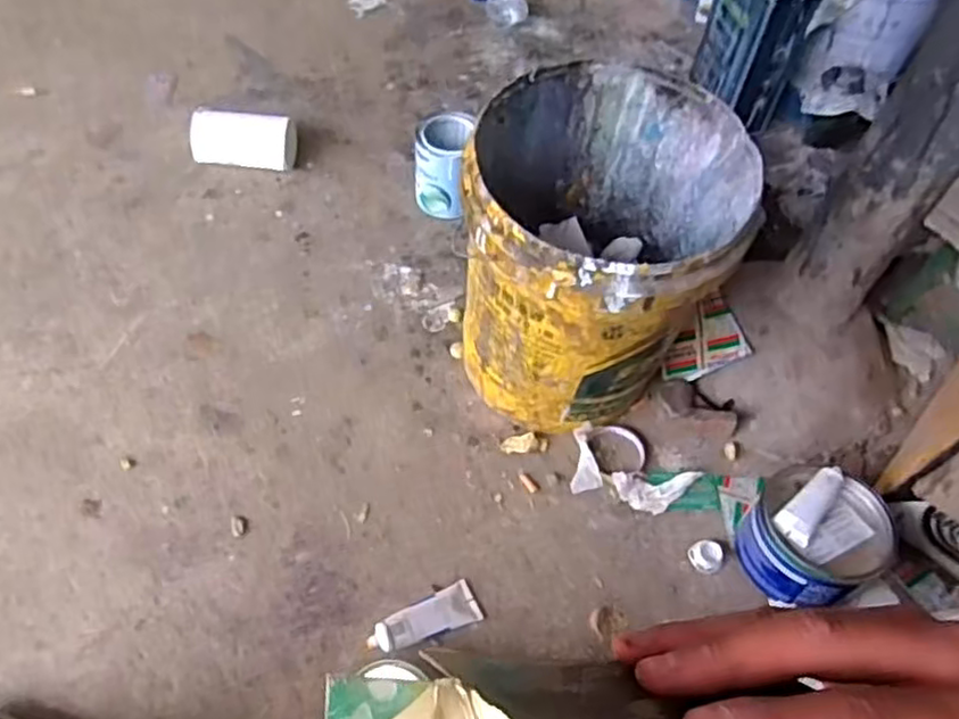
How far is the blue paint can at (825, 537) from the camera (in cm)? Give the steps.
Edge pixels: (734, 541), (898, 541)
True size ≈ 19.7 cm
Size in pixels = 898 - 734 = 164 px
Focal length ≈ 740 px
Distance = focal length * true size / size in pixels = 740 * 19.7 / 164 = 88.9 cm
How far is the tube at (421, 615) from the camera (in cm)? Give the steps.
Edge pixels: (370, 648), (475, 597)
True size ≈ 13.8 cm
Size in pixels = sqrt((475 - 370)^2 + (648 - 597)^2) = 117 px
Distance = focal length * true size / size in pixels = 740 * 13.8 / 117 = 87.3 cm
